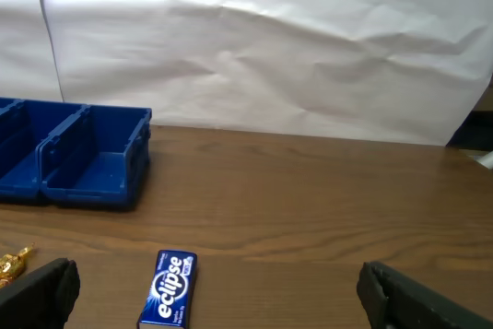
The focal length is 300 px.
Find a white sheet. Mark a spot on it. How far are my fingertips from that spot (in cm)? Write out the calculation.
Where the fingertips would meet: at (222, 261), depth ≈ 9.9 cm
White sheet: at (278, 64), depth ≈ 55.3 cm
Ahead = object depth − fingertip depth = 55.3 − 9.9 = 45.4 cm
Right of the fingertips ≈ 10.5 cm
Down from the fingertips ≈ -22.3 cm
Distance = √(ahead² + right² + down²) = √(45.4² + 10.5² + (-22.3)²) = 51.7 cm
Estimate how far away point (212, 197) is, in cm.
41.0
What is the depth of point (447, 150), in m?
0.62
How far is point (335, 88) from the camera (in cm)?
57.5
